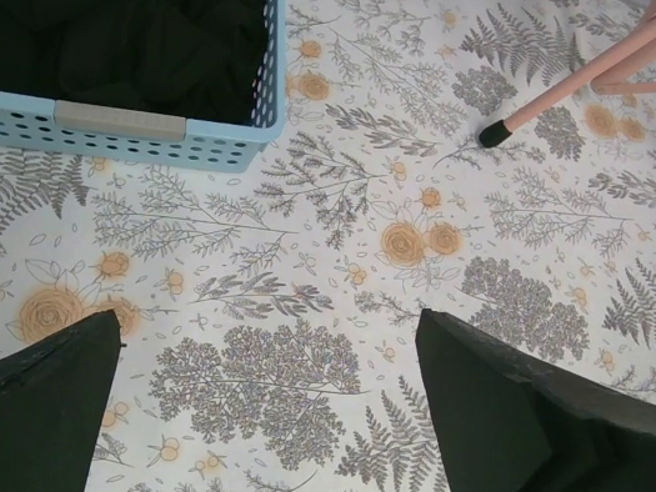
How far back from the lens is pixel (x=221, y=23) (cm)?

From the lens, pixel (x=221, y=23) is about 39.0 cm away.

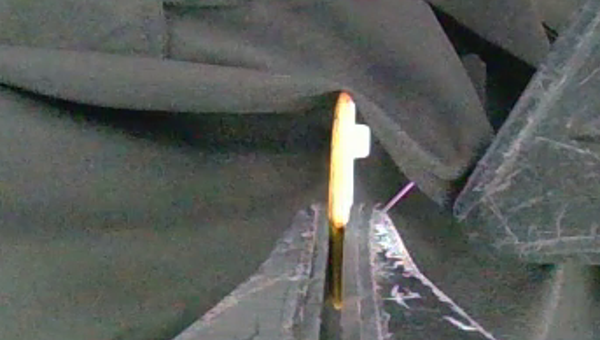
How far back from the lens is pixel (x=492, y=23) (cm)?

From the lens, pixel (x=492, y=23) is about 19.1 cm away.

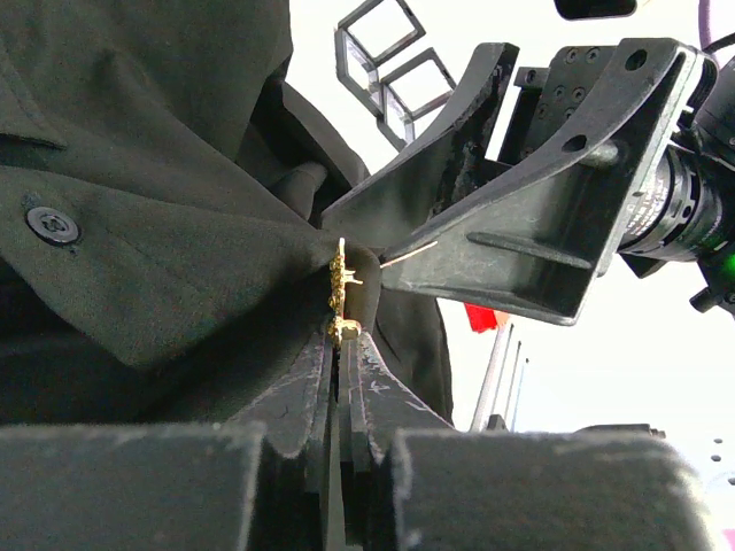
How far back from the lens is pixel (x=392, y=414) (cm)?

From the lens, pixel (x=392, y=414) is about 8.2 cm away.

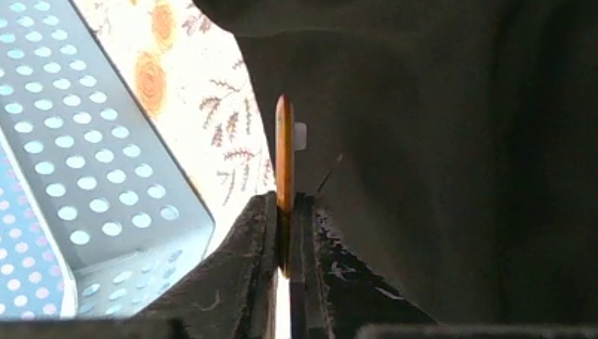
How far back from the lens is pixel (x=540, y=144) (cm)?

From the lens, pixel (x=540, y=144) is about 15.9 cm away.

